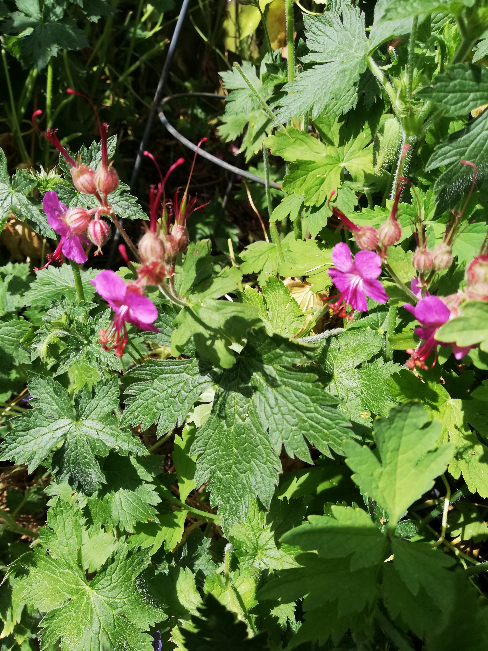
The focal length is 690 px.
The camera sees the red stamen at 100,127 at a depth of 38 cm.
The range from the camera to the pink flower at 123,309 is 34 cm.
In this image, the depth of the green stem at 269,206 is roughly 54 cm.
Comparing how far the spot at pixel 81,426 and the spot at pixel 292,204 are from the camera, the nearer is the spot at pixel 81,426.
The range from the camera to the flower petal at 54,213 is 39 cm.
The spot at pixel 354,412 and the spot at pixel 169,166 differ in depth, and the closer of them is the spot at pixel 354,412.
